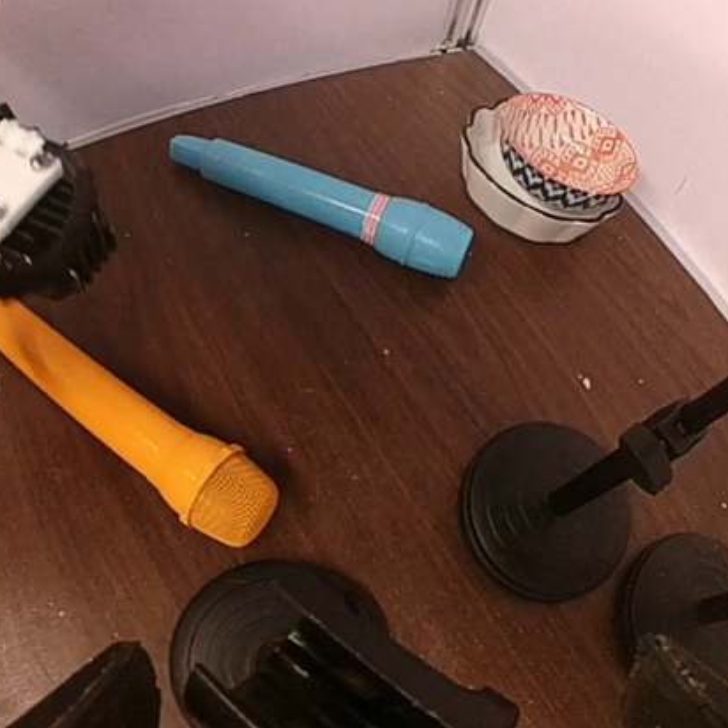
### If a person described the blue toy microphone at (410, 232) as being to the left of the orange toy microphone at (209, 483) here, did they make an error?
yes

### After rotating the image 360 degrees, does the blue toy microphone at (410, 232) appear to the left of the orange toy microphone at (209, 483)?
no

